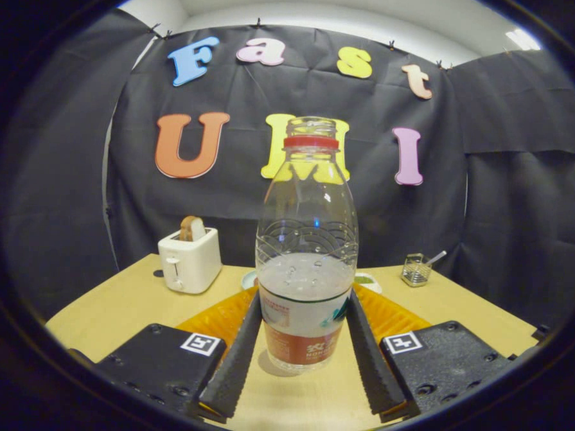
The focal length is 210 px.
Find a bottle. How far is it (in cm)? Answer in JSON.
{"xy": [309, 227], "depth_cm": 10.1}
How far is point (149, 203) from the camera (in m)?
0.65
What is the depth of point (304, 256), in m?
0.10
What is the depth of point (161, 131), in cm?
64.7
